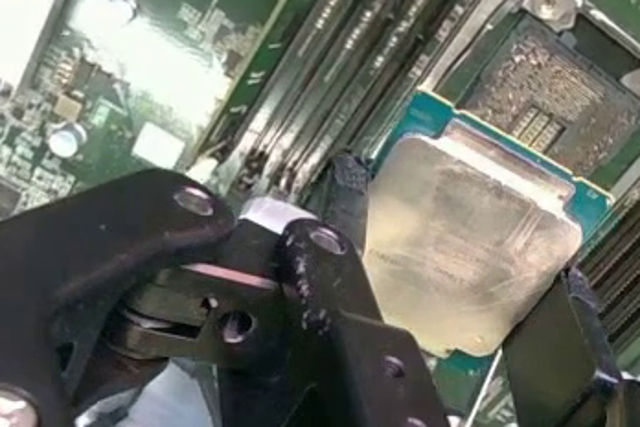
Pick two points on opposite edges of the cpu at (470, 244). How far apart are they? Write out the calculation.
Actual size ≈ 4.2 cm
Opposite edges: (369, 185), (545, 288)
Size in the image = √((545 - 369)² + (288 - 185)²) = 204 px
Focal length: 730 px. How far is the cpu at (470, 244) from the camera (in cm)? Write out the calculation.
Depth = focal length × actual size / size in the image = 730 × 4.2 / 204 = 15.0 cm
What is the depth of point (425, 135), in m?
0.134
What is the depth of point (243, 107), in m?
0.211
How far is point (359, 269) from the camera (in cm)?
11.0
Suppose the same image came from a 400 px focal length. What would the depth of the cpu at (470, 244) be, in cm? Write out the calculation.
Depth = focal length × actual size / size in the image = 400 × 4.2 / 204 = 8.2 cm
